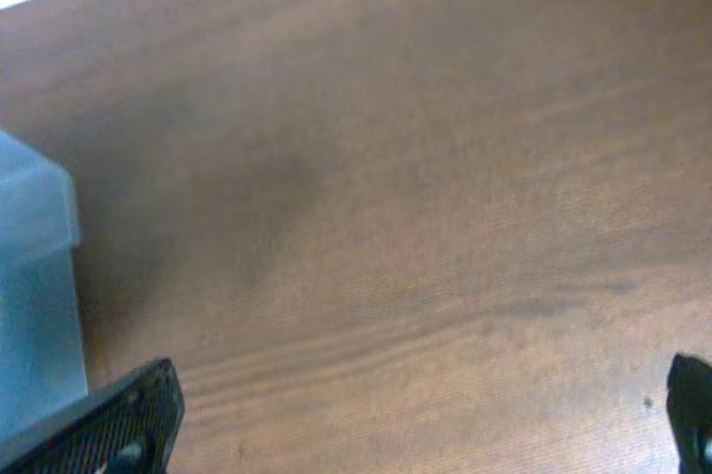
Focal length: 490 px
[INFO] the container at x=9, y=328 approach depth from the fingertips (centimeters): 17.5
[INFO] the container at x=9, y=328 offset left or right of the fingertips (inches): 10.2 to the left
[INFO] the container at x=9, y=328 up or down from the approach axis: down
